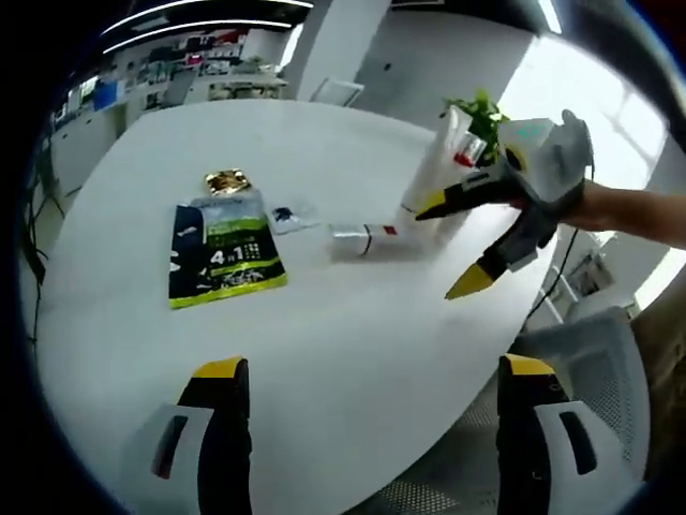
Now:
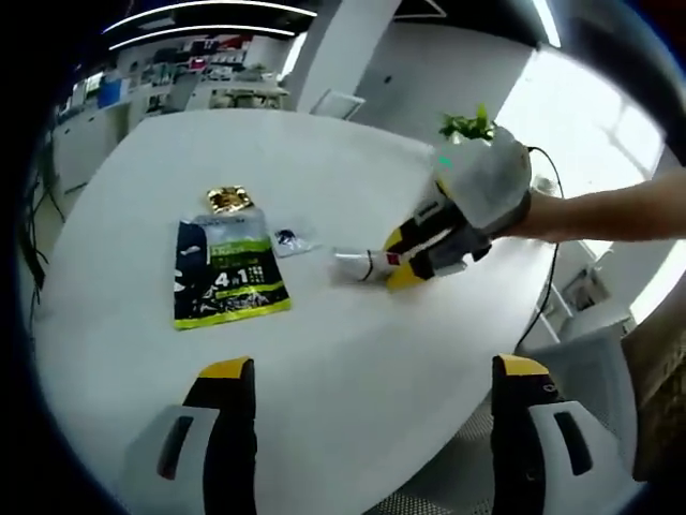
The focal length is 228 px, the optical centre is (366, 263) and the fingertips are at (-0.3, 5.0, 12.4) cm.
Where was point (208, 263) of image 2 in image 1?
[204, 242]
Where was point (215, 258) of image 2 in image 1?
[212, 237]
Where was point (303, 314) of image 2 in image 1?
[300, 289]
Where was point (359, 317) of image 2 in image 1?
[358, 293]
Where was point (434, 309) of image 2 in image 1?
[436, 287]
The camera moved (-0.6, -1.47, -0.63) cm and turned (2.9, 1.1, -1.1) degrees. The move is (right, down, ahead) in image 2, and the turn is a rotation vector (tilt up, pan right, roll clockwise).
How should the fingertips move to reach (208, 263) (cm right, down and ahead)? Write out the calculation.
Same point in image 1: (204, 242)
Lens distortion: too large to triangulate
Estimated depth ≈ 19.5 cm
Right of the camera ≈ -16.5 cm
Down from the camera ≈ 0.0 cm
Offset = (right, down, depth) − fingertips = (-16.5, 0.0, 19.5) − (-0.3, 5.0, 12.4) = (-16.2, -5.0, 7.1) cm
Between the fingers? no
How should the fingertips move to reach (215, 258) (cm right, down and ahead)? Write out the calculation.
Same point in image 1: (212, 237)
Lens distortion: too large to triangulate
Estimated depth ≈ 20.3 cm
Right of the camera ≈ -16.0 cm
Down from the camera ≈ -0.6 cm
Offset = (right, down, depth) − fingertips = (-16.0, -0.6, 20.3) − (-0.3, 5.0, 12.4) = (-15.7, -5.6, 7.9) cm
Between the fingers? no
